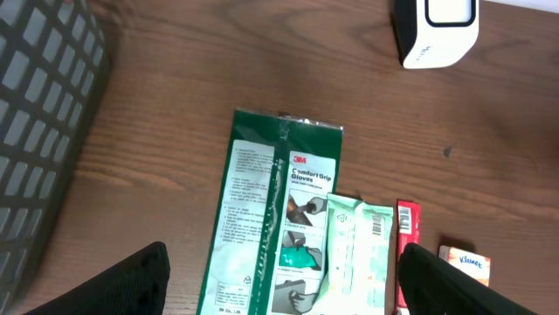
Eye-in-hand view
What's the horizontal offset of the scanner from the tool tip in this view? right: 7.7 inches
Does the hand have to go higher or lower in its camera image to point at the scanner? up
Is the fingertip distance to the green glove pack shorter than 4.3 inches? no
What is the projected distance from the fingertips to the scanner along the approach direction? around 12.6 inches
